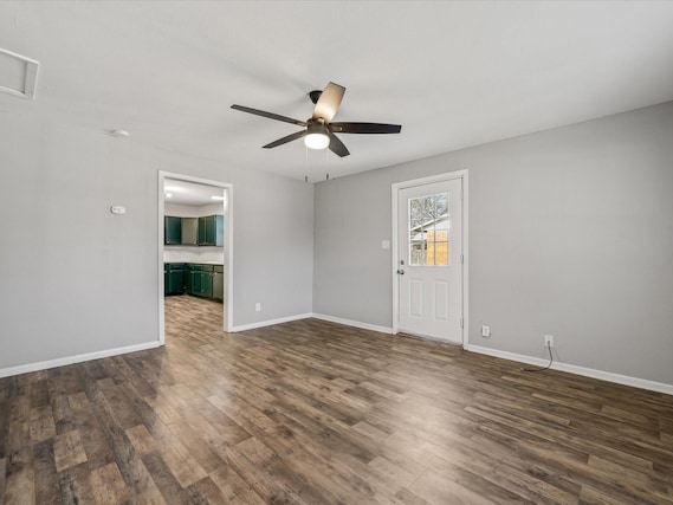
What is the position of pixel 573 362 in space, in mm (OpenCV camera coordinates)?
(2376, 1107, 3197)

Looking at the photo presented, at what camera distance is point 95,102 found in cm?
277

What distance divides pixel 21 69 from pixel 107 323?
2.55 meters

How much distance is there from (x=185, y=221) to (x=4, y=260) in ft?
18.3

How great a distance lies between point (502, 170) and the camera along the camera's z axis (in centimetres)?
369

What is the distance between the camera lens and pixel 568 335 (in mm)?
3232

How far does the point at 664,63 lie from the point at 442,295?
2.87m

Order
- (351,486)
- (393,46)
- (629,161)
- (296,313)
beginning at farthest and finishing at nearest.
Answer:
(296,313)
(629,161)
(393,46)
(351,486)

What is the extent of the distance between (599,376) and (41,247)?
5.69m

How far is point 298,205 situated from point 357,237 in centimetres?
131

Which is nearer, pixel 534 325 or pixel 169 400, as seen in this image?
pixel 169 400

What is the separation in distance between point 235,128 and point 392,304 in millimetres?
3183

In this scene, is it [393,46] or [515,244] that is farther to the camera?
[515,244]

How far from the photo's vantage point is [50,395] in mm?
2581

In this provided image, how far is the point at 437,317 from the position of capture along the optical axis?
427 cm

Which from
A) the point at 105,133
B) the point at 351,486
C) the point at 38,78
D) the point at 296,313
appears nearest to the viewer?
the point at 351,486

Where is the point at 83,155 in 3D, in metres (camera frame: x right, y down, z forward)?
(-2.80, -1.07, 3.41)

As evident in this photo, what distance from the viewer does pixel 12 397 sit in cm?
253

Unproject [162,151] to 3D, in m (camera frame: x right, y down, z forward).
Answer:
(-2.26, -1.30, 4.01)

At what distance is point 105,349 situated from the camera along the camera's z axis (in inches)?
139

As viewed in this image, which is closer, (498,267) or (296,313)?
(498,267)

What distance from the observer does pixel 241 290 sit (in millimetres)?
4864

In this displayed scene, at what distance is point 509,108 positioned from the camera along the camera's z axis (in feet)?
9.50
